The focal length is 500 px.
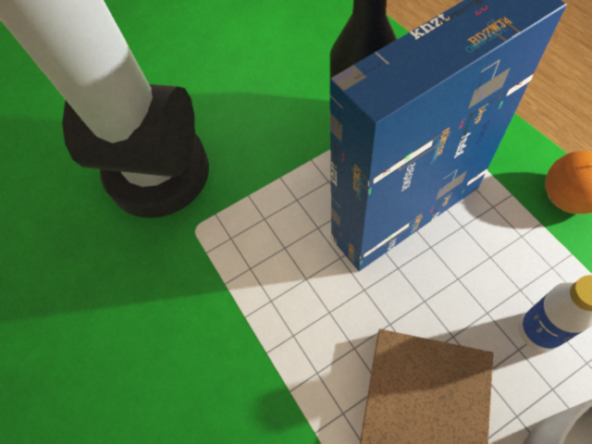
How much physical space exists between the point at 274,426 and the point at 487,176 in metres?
0.412

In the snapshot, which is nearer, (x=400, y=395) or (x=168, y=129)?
(x=400, y=395)

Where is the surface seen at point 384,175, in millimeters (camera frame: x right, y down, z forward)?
(77, -41, 441)

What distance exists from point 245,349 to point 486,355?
0.264 meters

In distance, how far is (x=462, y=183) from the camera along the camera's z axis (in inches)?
23.56

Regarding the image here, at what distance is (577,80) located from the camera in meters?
1.901

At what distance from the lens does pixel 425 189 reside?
533mm

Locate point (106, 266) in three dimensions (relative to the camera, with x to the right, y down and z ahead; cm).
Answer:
(-24.0, 5.7, 64.1)

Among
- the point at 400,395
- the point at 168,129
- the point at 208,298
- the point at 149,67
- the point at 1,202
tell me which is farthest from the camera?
the point at 149,67

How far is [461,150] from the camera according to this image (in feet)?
1.677

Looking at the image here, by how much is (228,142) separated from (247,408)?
0.361 m

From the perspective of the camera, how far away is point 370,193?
453 millimetres

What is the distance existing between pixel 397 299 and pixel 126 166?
0.353 m

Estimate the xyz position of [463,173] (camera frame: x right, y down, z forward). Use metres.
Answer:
(0.191, -0.055, 0.573)

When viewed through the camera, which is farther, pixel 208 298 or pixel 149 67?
pixel 149 67

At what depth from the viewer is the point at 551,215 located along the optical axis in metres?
0.632

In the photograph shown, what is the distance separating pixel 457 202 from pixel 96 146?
1.452 ft

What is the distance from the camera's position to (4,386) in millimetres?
579

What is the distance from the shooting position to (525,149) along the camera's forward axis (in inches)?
26.80

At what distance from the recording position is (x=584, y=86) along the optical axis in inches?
74.21

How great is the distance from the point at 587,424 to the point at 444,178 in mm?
290

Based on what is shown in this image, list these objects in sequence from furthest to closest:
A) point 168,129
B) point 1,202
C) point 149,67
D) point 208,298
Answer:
point 149,67 → point 1,202 → point 208,298 → point 168,129

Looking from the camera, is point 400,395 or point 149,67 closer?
point 400,395
